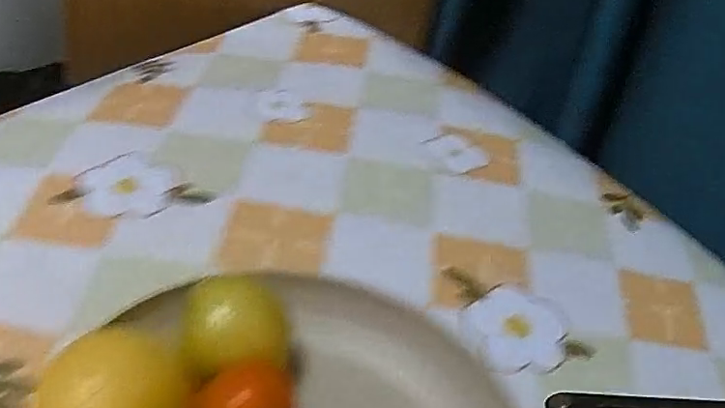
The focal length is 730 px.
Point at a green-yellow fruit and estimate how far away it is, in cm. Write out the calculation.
Location: (231, 323)
Endpoints: (181, 332), (286, 316)
Size in the image = √((286 - 181)² + (332 - 316)²) = 106 px
Real size ≈ 4.1 cm
Distance from the camera = focal length · real size / size in the image = 730 · 4.1 / 106 = 28.2 cm
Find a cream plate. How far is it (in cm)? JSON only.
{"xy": [412, 357], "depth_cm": 30.7}
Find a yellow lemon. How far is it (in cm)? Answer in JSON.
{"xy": [110, 399], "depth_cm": 23.1}
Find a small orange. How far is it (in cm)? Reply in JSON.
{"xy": [246, 404], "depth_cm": 24.8}
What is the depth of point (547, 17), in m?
0.564
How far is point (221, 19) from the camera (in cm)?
55.7
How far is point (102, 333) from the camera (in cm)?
24.8
